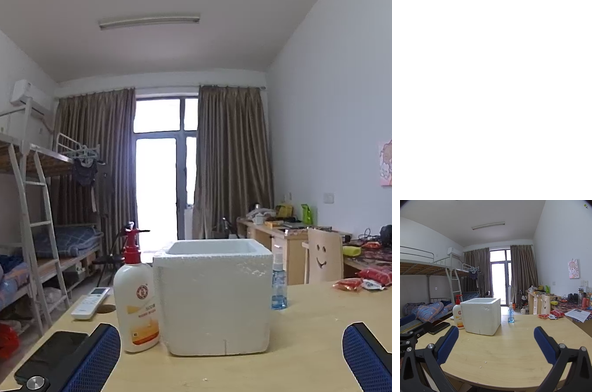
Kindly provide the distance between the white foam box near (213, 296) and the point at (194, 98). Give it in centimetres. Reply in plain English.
They're about 407 centimetres apart.

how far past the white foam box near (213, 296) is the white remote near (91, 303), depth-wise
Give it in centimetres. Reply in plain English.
My estimate is 19 centimetres.

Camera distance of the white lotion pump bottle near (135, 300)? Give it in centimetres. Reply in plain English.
I'd estimate 38 centimetres.

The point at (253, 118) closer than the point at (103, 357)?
No

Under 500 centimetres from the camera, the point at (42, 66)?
Yes

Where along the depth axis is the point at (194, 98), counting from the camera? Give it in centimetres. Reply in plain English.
The point at (194, 98) sits about 406 centimetres away.

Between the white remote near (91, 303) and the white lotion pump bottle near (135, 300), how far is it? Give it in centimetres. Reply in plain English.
Somewhere around 24 centimetres.

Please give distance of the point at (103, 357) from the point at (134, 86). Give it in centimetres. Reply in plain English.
Around 433 centimetres.

